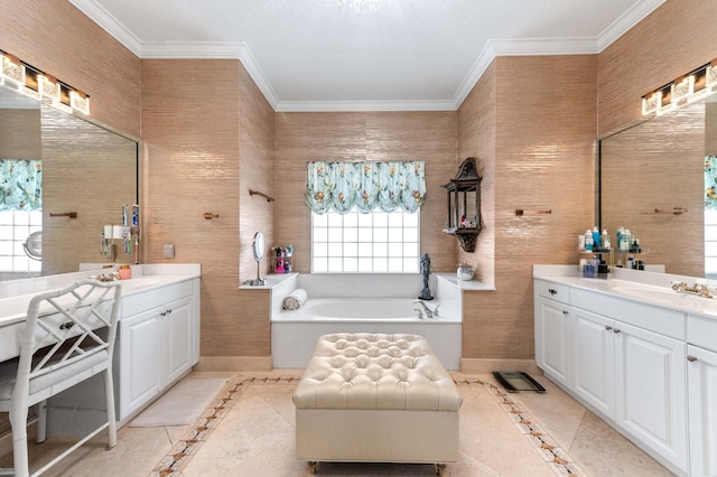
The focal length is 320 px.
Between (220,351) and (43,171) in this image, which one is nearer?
(43,171)

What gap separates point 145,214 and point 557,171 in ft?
12.2

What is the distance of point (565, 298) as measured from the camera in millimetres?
2449

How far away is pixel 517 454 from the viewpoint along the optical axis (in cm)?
184

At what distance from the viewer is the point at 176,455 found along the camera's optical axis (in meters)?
1.84

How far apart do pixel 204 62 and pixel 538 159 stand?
3105 mm

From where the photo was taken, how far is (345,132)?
403 centimetres

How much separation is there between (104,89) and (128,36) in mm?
550

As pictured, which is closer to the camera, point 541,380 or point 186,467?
point 186,467

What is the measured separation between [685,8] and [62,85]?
13.7 ft

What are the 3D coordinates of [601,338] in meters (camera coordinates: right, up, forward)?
(1.54, -0.64, 2.07)

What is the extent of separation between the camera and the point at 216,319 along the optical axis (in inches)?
116

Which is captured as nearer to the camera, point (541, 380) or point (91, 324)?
point (91, 324)

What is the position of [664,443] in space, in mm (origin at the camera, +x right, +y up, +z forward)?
(1538, -1032, 1631)

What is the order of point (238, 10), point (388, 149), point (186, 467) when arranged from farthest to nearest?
point (388, 149)
point (238, 10)
point (186, 467)

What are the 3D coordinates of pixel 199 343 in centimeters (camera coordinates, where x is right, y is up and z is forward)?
(-143, -94, 292)

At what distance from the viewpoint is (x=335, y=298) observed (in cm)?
396

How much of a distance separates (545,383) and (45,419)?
3500 mm

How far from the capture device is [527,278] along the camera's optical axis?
2.88 m

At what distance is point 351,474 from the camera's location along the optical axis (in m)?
1.68

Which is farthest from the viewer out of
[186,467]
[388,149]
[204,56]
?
[388,149]

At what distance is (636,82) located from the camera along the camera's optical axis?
2494 mm

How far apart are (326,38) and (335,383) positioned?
271cm
